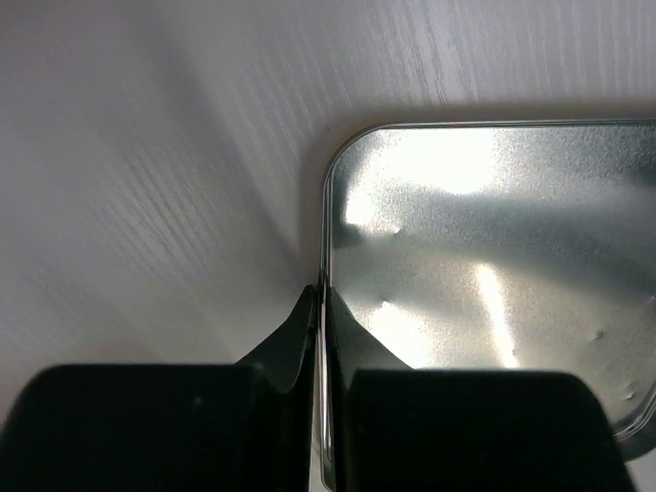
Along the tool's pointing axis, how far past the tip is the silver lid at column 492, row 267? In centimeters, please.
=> about 0.8 cm
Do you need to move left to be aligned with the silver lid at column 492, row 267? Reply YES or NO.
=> NO
